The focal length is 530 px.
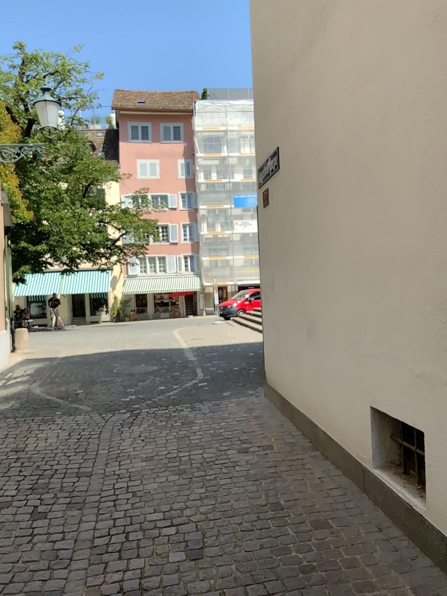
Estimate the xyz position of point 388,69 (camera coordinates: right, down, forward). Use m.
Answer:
(0.84, -1.17, 2.71)

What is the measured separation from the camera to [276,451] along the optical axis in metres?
4.14

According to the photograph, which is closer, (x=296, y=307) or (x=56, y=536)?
(x=56, y=536)

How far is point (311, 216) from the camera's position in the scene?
413cm

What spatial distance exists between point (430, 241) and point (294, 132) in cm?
241

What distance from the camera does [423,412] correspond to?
2.52 metres

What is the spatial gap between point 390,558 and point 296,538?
49 centimetres

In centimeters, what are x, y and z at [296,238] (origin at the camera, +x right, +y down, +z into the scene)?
(63, -51, 459)

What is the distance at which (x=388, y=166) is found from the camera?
277 cm

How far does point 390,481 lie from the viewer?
2.91 m

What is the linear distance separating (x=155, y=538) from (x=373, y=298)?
5.94ft

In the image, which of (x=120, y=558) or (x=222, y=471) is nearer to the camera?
(x=120, y=558)

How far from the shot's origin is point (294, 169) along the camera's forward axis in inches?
179

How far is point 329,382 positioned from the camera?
3923mm

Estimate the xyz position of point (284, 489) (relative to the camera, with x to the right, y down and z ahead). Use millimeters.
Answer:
(391, 1228, 3427)

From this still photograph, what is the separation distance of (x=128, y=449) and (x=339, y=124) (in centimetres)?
301

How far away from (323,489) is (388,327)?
3.89ft

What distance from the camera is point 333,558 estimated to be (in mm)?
2576

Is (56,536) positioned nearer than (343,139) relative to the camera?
Yes

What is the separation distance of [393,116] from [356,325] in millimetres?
1279

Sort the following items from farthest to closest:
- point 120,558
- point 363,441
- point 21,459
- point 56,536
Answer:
point 21,459, point 363,441, point 56,536, point 120,558

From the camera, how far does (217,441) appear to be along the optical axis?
4.47 m

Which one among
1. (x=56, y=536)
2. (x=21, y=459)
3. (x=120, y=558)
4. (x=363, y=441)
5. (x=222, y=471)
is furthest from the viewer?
(x=21, y=459)
